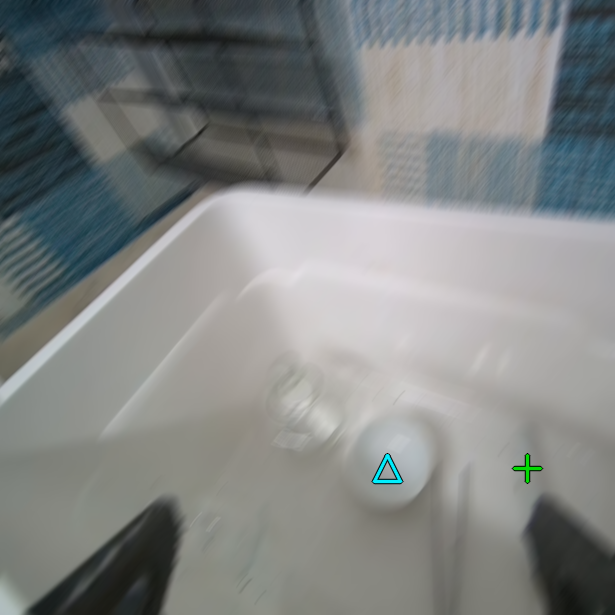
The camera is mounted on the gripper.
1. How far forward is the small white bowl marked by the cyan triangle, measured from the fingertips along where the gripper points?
14.5cm
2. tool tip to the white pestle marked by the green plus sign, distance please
22.2cm
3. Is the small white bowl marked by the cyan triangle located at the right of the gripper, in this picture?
yes
